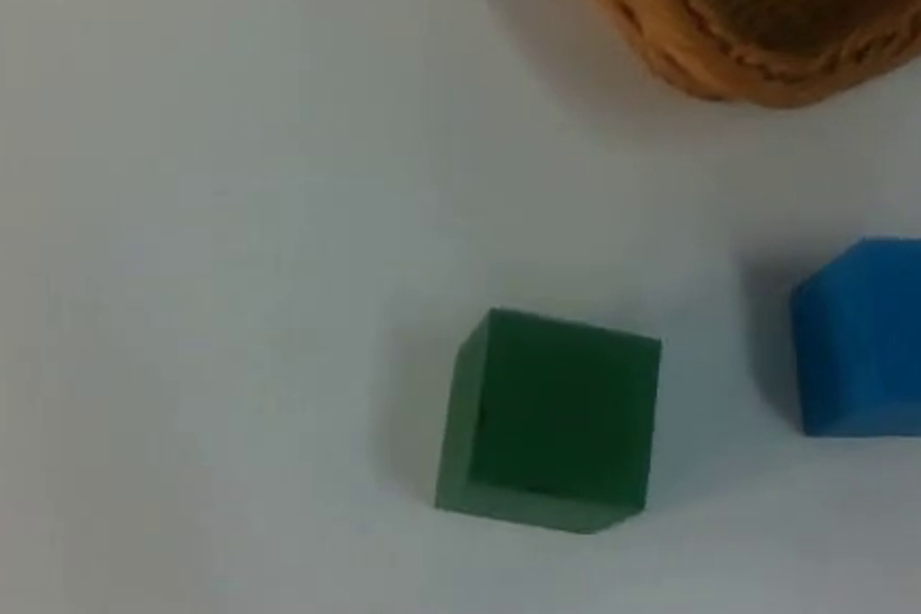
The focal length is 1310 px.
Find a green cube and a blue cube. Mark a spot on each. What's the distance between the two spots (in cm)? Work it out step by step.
Green cube: pixel (548, 417), depth ≈ 35.2 cm
Blue cube: pixel (909, 335), depth ≈ 38.1 cm
Difference in the image plane ≈ 10.8 cm
Depth difference = 38.1 − 35.2 = 2.9 cm
Straight-line distance = √(difference in the image plane² + depth difference²) = √(10.8² + 2.9²) = 11.2 cm
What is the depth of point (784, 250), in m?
0.437
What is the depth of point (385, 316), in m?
0.403
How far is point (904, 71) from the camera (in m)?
0.467
